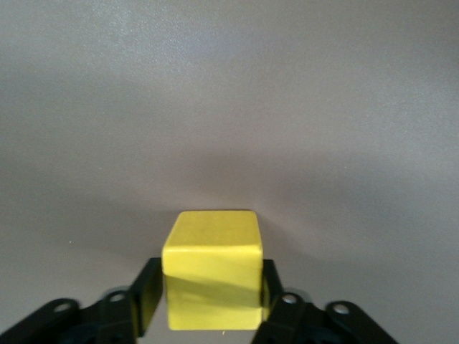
width of the yellow block: 1.9 inches
the yellow block depth: 5.4 inches
